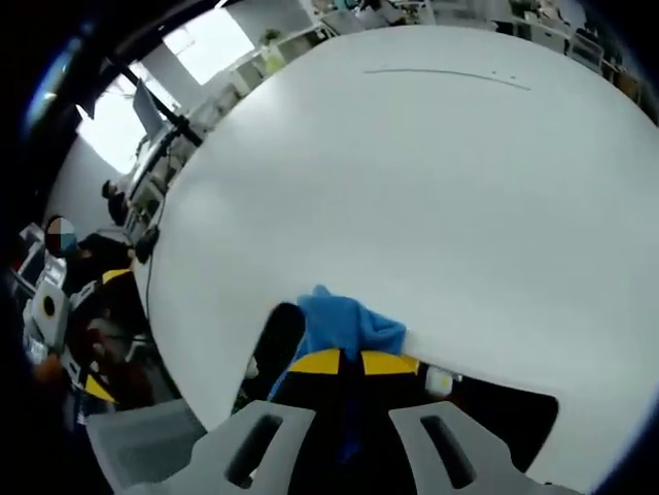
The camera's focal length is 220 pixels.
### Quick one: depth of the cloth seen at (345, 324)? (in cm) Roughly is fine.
11 cm

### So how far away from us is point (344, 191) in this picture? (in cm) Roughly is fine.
19 cm

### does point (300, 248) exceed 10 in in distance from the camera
No

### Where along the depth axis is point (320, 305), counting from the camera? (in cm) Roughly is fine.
12 cm

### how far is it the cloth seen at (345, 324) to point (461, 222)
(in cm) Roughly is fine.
11 cm

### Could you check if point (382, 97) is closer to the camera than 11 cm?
No

